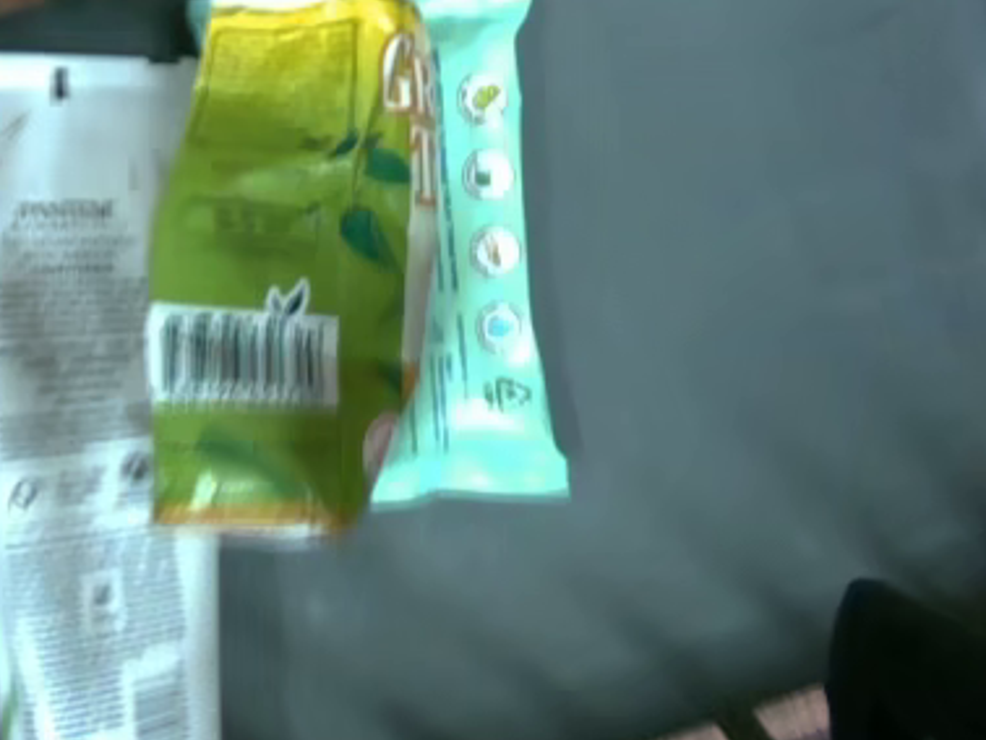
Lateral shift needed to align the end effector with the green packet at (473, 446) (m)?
right by 0.024 meters
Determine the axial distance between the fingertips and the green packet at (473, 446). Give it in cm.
about 11.0 centimeters
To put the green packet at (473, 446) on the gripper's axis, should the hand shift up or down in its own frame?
down
